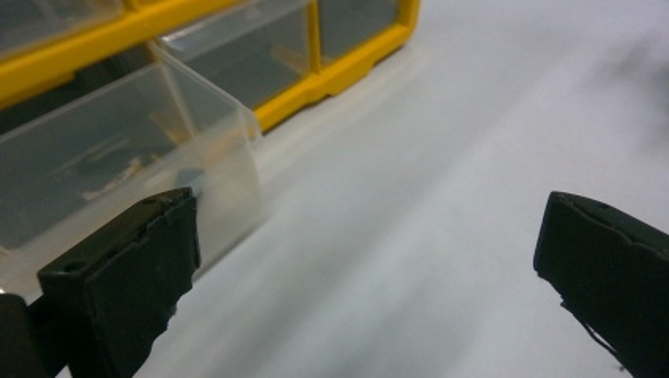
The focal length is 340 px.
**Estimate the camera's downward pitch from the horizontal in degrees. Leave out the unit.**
53

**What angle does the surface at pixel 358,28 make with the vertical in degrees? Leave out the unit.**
0

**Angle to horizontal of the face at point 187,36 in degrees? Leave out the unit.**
63

